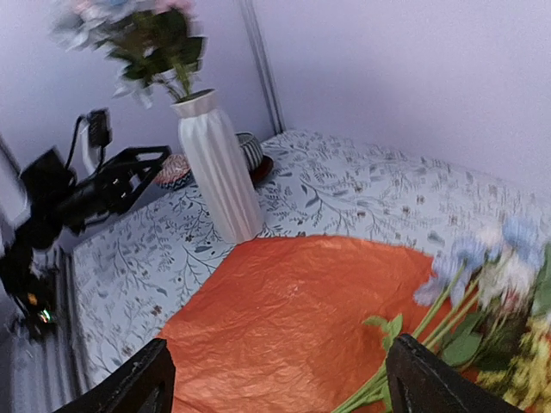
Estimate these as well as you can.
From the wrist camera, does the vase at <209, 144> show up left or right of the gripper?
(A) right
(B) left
B
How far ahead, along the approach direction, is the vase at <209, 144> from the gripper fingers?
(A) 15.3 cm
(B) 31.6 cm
B
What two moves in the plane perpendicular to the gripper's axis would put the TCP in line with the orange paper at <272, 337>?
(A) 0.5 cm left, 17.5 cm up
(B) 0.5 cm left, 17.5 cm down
B
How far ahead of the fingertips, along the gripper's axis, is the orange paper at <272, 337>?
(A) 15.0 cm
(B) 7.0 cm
A
